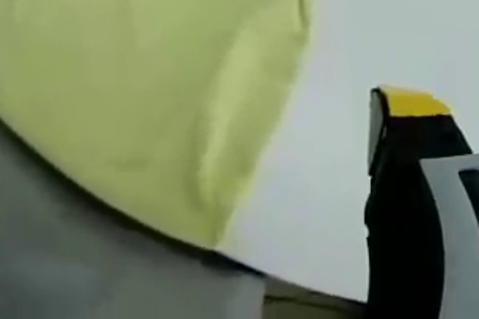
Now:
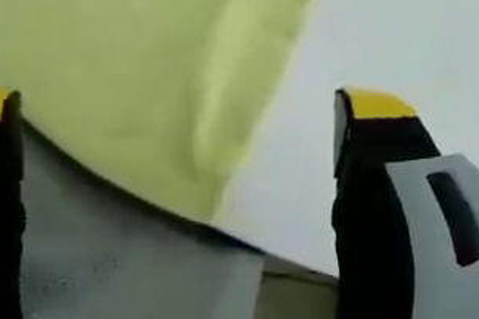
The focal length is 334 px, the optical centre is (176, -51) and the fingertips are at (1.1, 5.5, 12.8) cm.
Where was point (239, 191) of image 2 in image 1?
[243, 221]
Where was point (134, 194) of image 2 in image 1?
[138, 220]
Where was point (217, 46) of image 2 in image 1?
[221, 86]
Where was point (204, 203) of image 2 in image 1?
[209, 231]
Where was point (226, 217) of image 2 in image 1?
[230, 244]
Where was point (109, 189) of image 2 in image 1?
[113, 215]
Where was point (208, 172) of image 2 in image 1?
[212, 202]
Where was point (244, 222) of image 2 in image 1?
[247, 248]
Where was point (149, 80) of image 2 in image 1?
[155, 118]
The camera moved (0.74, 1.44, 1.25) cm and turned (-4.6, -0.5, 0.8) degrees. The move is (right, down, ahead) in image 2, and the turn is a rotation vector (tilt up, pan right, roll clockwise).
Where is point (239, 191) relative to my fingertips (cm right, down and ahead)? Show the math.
Same point in image 1: (243, 221)
Lens distortion: too large to triangulate
Depth: about 15.1 cm
Right of the camera: about 3.6 cm
Down from the camera: about 13.8 cm
From the fingertips = (right, down, depth) - fingertips = (3.6, 13.8, 15.1) - (1.1, 5.5, 12.8) = (2.5, 8.3, 2.3) cm
Between the fingers? no
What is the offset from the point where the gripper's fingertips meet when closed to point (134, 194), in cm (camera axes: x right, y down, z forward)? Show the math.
Same point in image 1: (138, 220)
Lens distortion: too large to triangulate
Depth: about 15.3 cm
Right of the camera: about -2.4 cm
Down from the camera: about 14.0 cm
From the fingertips = (right, down, depth) - fingertips = (-2.4, 14.0, 15.3) - (1.1, 5.5, 12.8) = (-3.5, 8.5, 2.5) cm
Between the fingers? no
